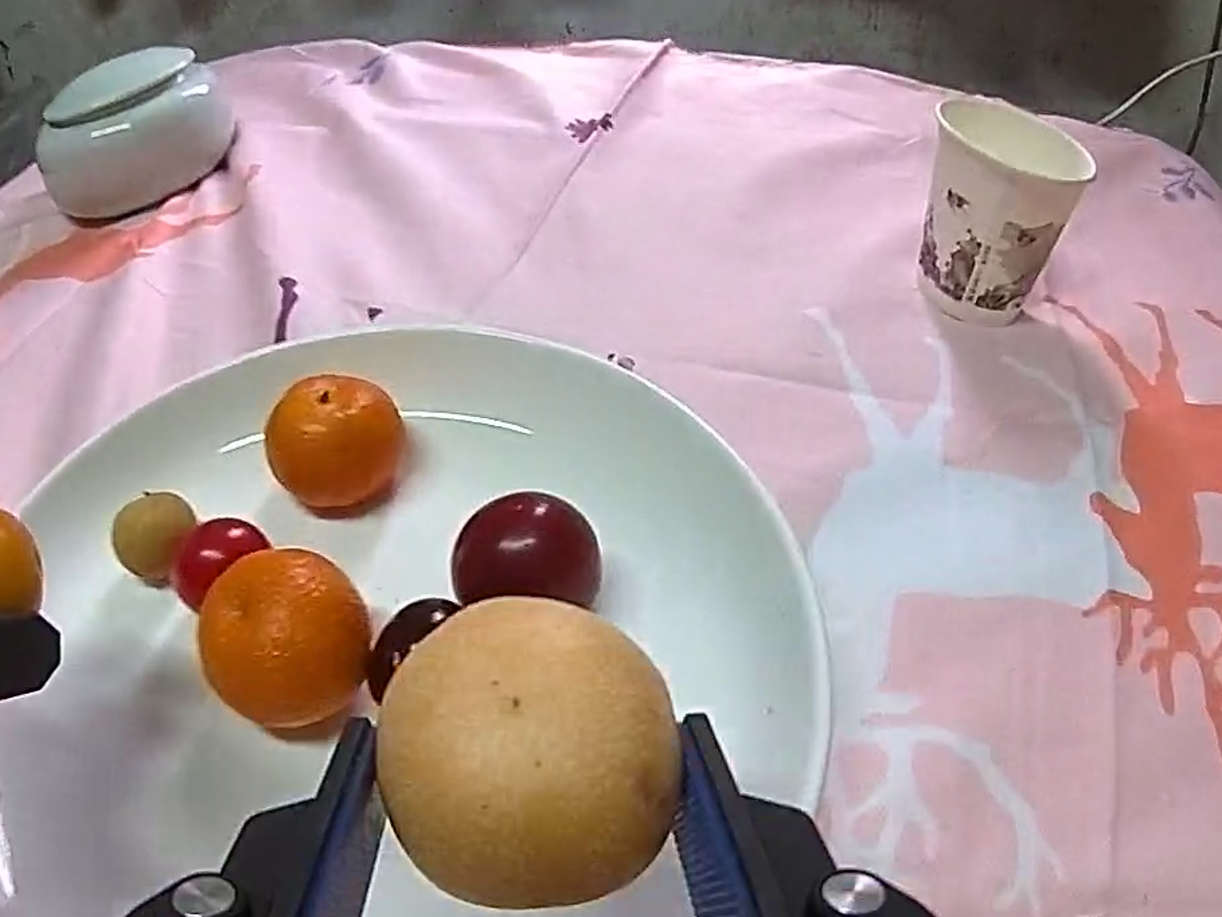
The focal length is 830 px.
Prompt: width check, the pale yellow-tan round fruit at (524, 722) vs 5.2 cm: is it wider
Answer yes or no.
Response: no

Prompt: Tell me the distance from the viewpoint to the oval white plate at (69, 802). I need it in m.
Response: 0.202 m

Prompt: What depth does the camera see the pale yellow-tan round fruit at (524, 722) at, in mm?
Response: 102 mm

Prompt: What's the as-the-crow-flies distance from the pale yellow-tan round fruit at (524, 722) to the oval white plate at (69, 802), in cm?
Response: 17.4 cm

